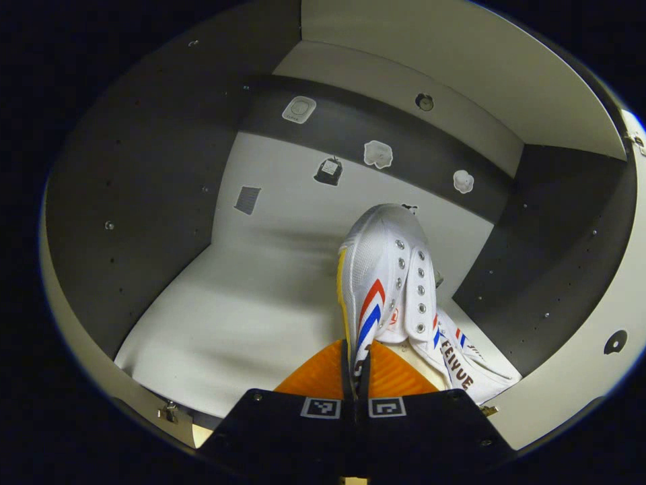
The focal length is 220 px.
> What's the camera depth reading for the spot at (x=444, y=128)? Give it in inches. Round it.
10 inches
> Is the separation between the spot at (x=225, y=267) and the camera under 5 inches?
No
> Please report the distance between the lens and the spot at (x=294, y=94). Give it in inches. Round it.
9 inches
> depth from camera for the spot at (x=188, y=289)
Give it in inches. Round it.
8 inches
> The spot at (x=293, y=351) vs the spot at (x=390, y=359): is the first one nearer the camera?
No
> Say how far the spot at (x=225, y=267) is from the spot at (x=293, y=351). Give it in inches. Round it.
6 inches
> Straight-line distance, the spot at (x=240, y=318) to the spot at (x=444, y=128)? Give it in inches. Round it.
16 inches
